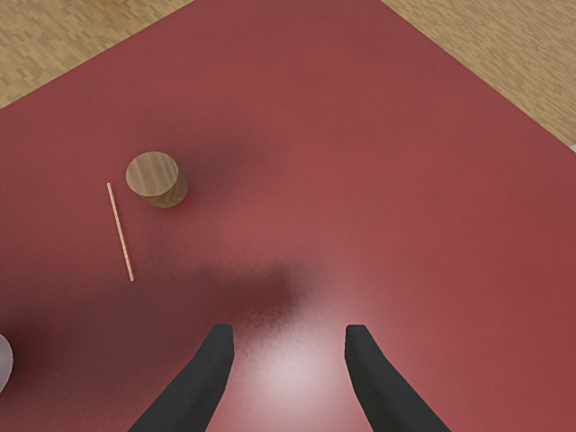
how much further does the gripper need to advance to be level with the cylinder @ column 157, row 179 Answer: Around 8.7 cm
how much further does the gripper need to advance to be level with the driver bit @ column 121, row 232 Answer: Around 8.8 cm
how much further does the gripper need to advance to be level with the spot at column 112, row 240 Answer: Around 8.7 cm
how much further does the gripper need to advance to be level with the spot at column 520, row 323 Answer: Around 9.5 cm
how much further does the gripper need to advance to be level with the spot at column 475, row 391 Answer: Around 6.7 cm
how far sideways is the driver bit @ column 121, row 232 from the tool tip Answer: 12.5 cm to the left
